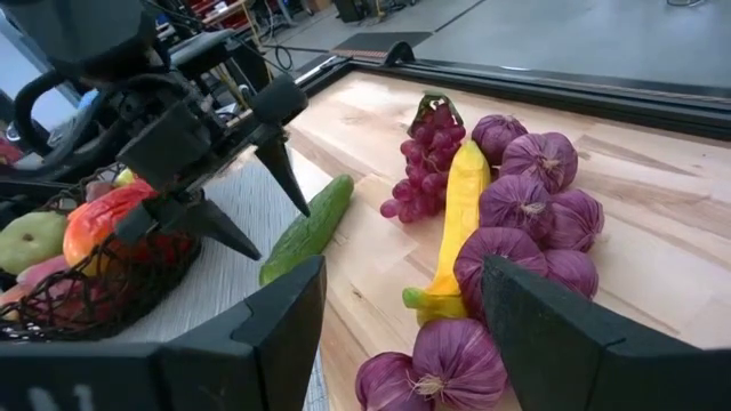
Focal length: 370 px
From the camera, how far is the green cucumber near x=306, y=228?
About 37.6cm
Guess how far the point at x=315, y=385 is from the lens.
About 27.4cm
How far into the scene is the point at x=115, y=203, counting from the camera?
About 37.1cm
